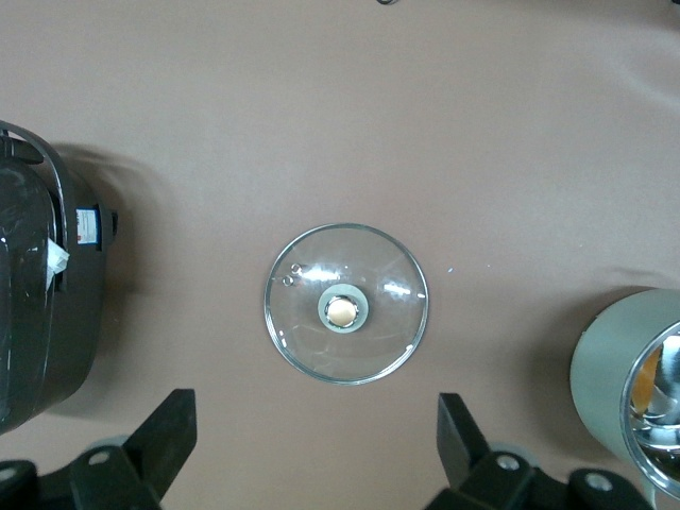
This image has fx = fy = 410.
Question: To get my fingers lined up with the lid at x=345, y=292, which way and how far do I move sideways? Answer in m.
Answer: 0.013 m to the right

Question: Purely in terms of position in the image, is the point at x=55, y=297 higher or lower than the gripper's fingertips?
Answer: higher

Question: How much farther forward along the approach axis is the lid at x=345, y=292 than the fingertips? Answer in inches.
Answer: 16.1 in

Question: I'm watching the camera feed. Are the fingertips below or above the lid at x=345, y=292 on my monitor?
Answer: below

